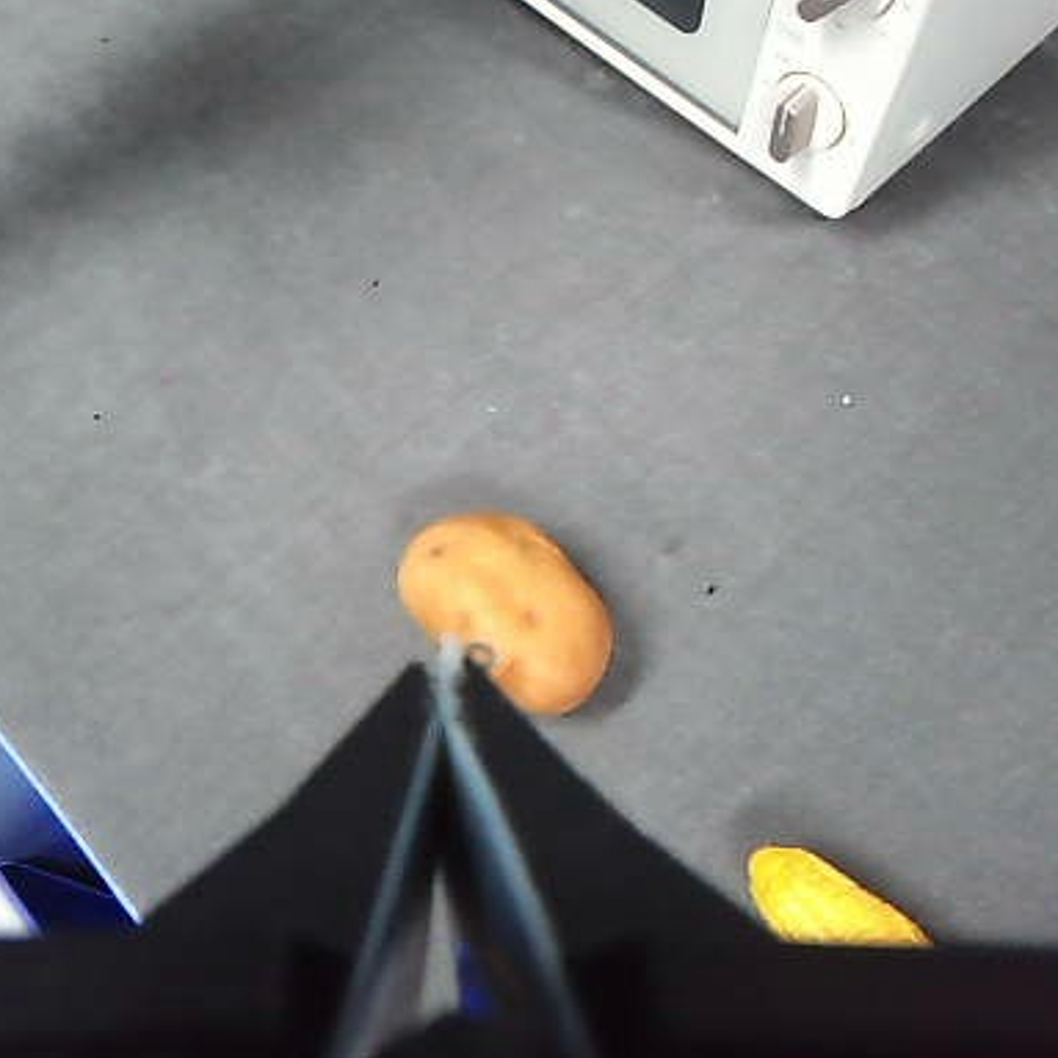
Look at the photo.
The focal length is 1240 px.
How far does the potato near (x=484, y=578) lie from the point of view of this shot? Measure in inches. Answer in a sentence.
The estimated depth of the potato near (x=484, y=578) from the camera is 18.6 inches.

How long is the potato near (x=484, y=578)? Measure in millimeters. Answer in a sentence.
Tip to tip, the potato near (x=484, y=578) measures about 89 millimeters.

